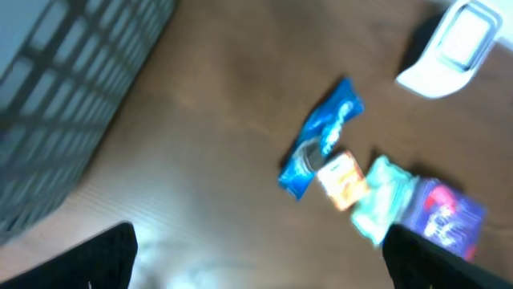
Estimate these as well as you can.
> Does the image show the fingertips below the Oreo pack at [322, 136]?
yes
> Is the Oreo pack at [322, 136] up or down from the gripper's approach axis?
down
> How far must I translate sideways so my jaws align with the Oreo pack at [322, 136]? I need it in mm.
93 to the right
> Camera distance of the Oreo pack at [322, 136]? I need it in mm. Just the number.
375
